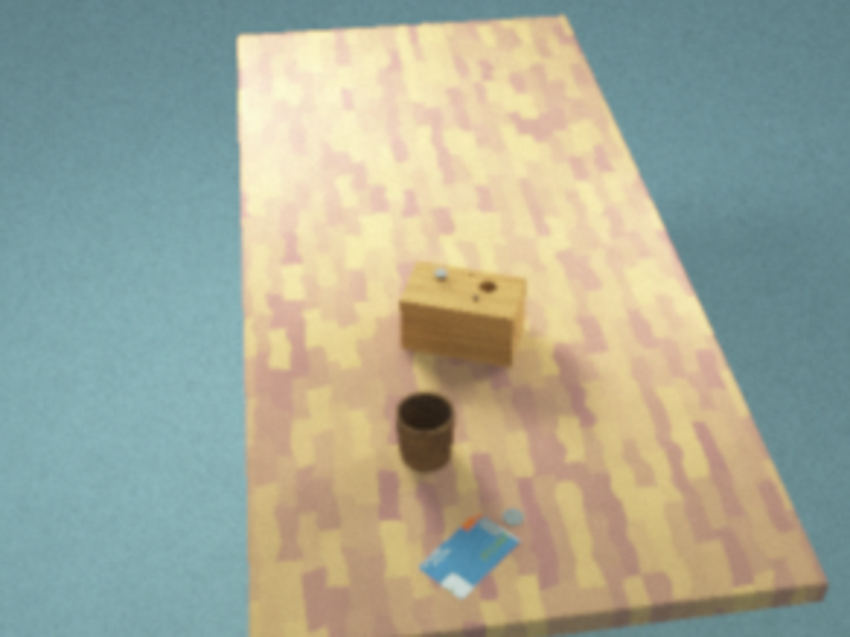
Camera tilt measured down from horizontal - 41°
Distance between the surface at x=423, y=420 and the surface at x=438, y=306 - 130 millimeters
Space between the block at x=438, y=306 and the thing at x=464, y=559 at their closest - 206 millimeters
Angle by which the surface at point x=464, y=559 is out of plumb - 90°
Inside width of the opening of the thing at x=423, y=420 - 52 millimeters
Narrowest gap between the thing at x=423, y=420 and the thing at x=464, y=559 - 66 millimeters
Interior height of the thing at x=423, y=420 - 57 millimeters
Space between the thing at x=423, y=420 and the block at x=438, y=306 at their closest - 113 millimeters
